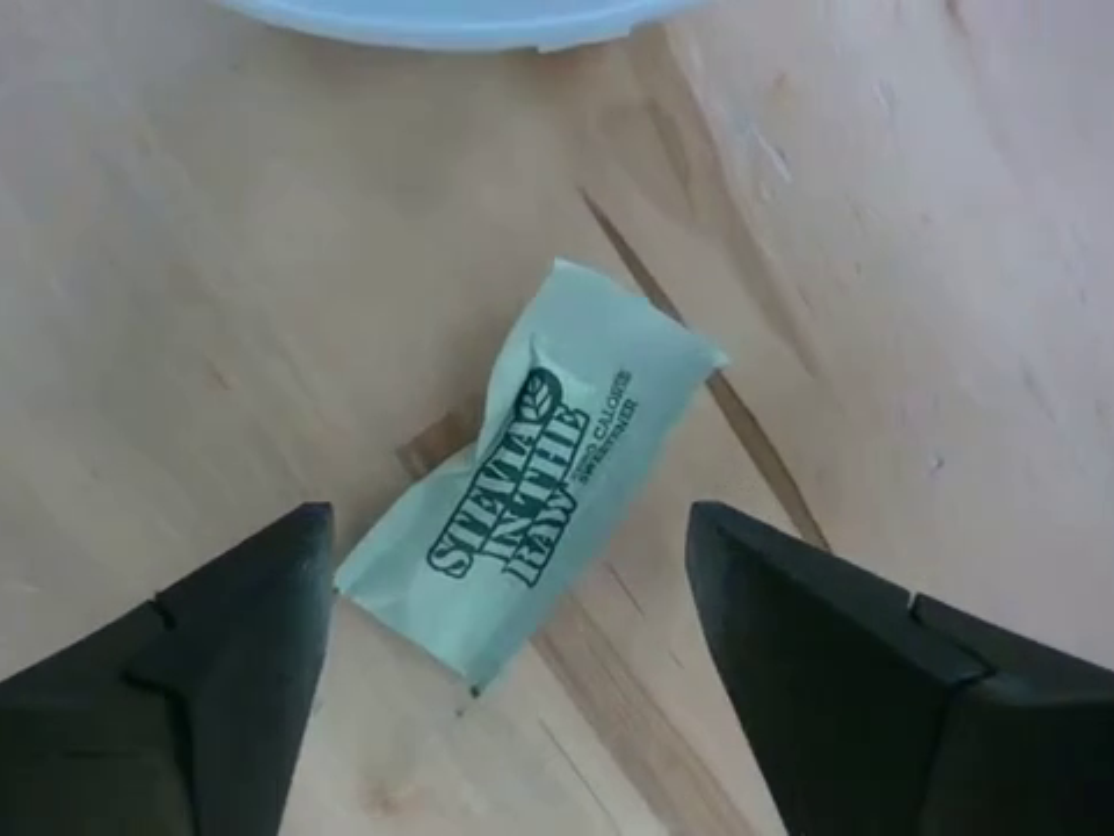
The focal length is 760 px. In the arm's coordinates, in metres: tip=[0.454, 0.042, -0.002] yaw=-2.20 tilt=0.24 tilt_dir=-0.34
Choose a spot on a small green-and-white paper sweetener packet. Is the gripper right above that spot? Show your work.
Small green-and-white paper sweetener packet: at (458, 570)
Going straight down, the gripper lands at: (530, 542)
Error right in the image ≈ -0.011 m
Error up in the image ≈ -0.004 m
Image right, in the arm's axes = (cos(yaw), sin(yaw)) = (cos(-2.20), sin(-2.20)) = (-0.589, -0.808)
Image up, in the arm's axes = (-sin(yaw), cos(yaw)) = (0.808, -0.589)
Move = error right × image right + error up × image up = -0.011 × (-0.589, -0.808) + (-0.004) × (0.808, -0.589) = (0.003, 0.011) m
Target = tip + move = (0.454, 0.042) + (0.003, 0.011) = (0.457, 0.053) m
Length of the move = √(0.003² + 0.011²) = 0.011 m
Lined up (within 0.02 m)? 0.011 < 0.02, so yes
